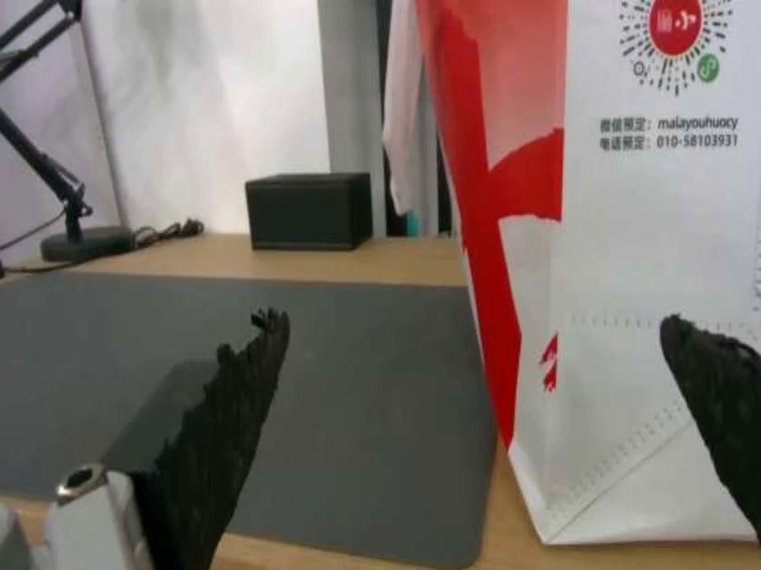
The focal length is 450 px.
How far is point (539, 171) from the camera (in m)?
0.220
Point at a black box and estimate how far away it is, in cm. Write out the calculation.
Position in the image: (322, 210)
Endpoints: (249, 214), (371, 210)
Span in pixels = √((371 − 249)² + (214 − 210)²) = 122 px
Real span ≈ 22.3 cm
Distance from the camera = focal length × real span ÷ span in pixels = 450 × 22.3 ÷ 122 = 82.3 cm
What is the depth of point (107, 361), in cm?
48.0
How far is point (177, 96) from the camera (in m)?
0.930
